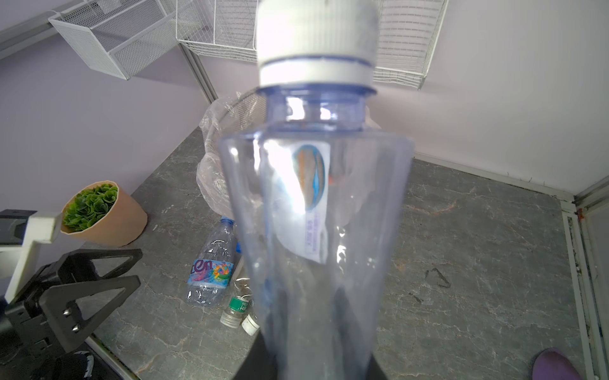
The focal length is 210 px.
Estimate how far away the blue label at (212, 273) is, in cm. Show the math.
True size ≈ 8.9 cm
Endpoints: (191, 271), (230, 276)
Size in pixels = √((230 − 191)² + (276 − 271)²) = 39 px
Depth = focal length × true size ÷ size in pixels = 210 × 8.9 ÷ 39 = 47.9 cm
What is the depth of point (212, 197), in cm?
30.8
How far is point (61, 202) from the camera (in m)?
0.56
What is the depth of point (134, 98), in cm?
65.0
